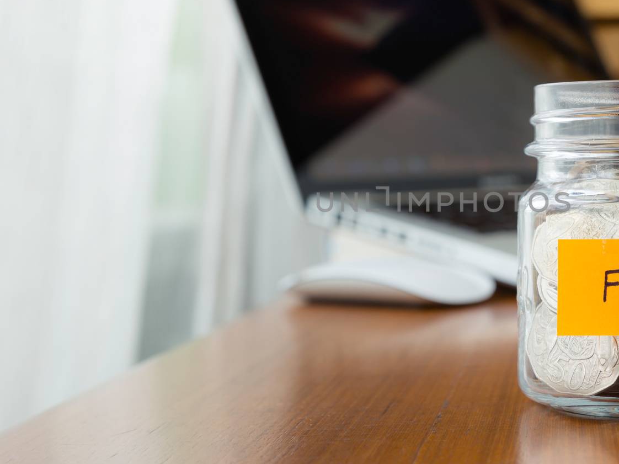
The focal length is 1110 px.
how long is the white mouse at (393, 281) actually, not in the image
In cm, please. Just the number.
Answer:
9.9
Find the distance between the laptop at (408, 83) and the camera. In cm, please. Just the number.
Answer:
70.7
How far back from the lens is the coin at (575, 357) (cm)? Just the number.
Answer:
32.4
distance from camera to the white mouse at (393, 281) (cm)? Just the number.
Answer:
49.9
